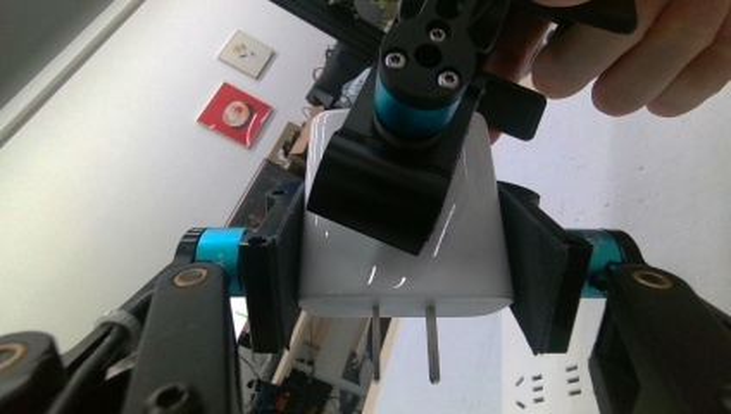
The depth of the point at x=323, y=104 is 9.7 feet.
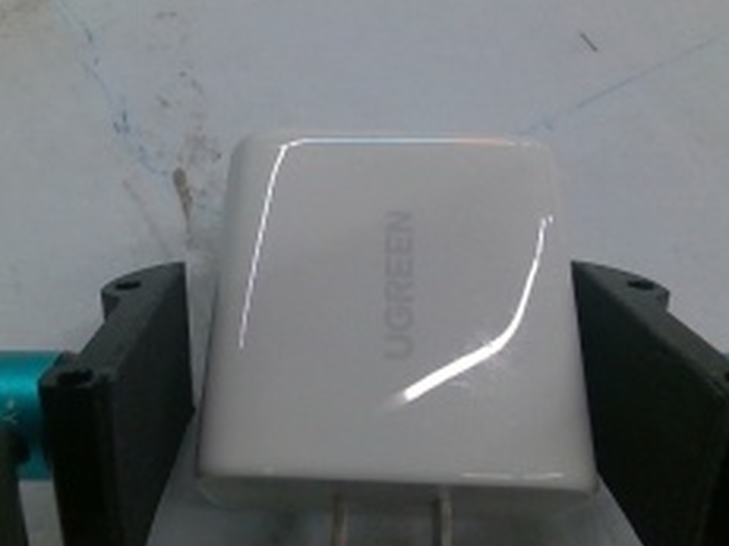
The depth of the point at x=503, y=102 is 0.4 feet.
